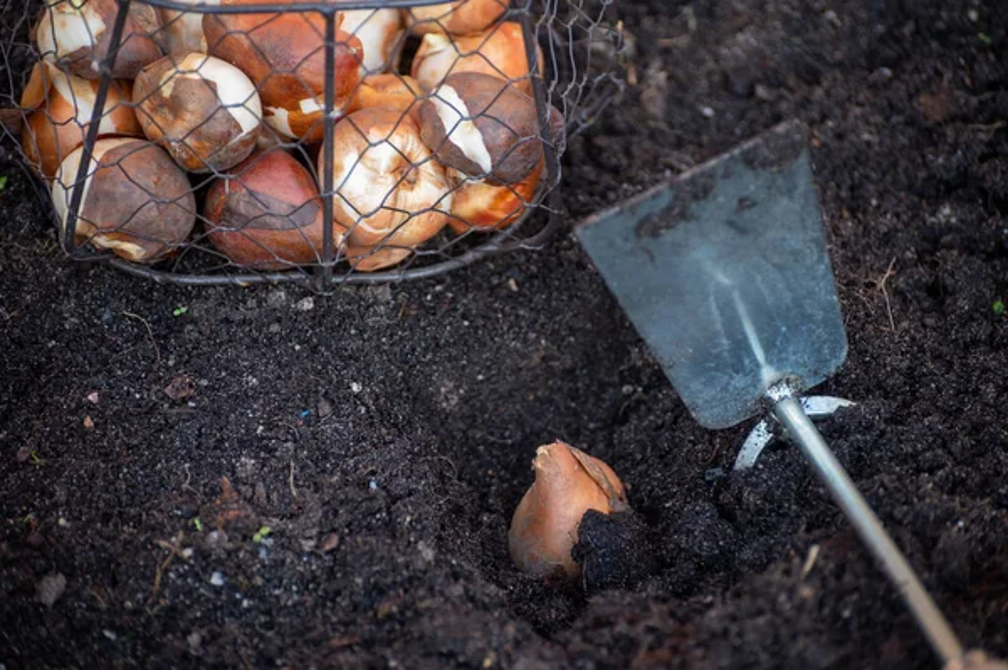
The real width of the metal trowel blade seen at (x=728, y=277) is roughly 84 millimetres.
For the brown bulb seen at (x=560, y=509), the width is 42 millimetres.
